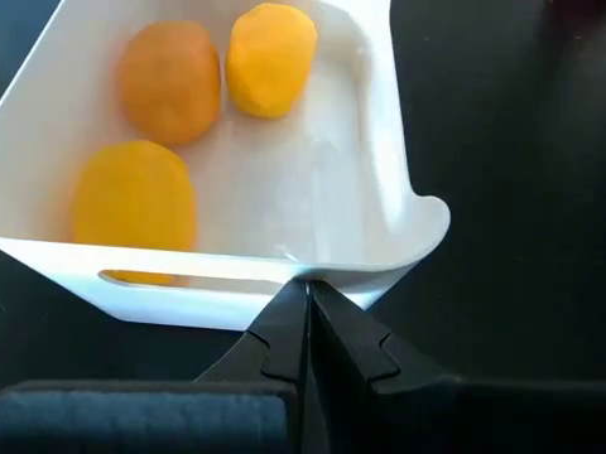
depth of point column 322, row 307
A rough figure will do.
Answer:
9 centimeters
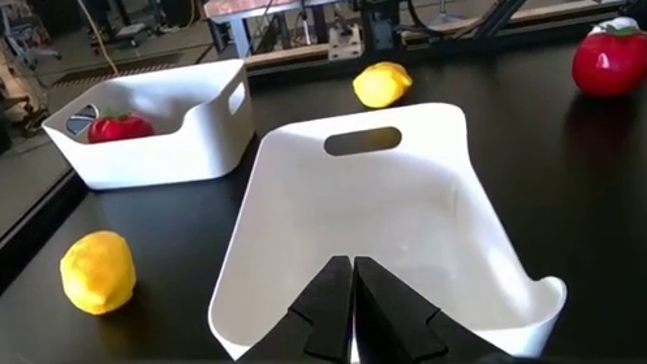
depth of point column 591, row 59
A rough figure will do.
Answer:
41 centimeters
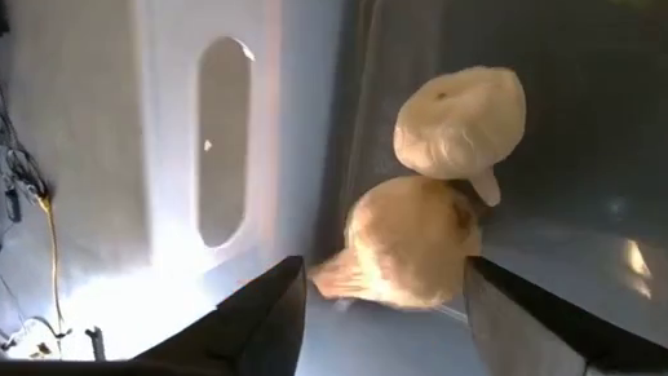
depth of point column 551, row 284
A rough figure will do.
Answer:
13 centimeters
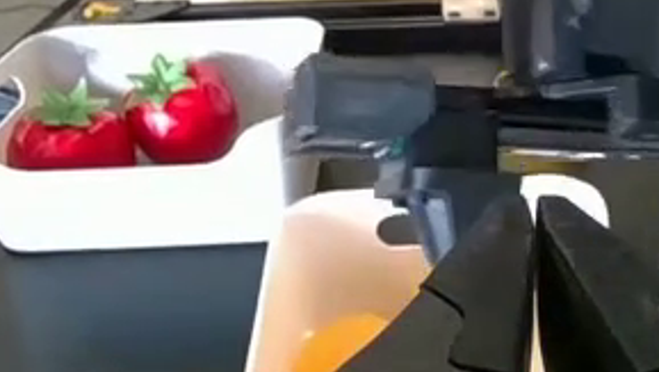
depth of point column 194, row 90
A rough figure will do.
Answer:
47 centimeters
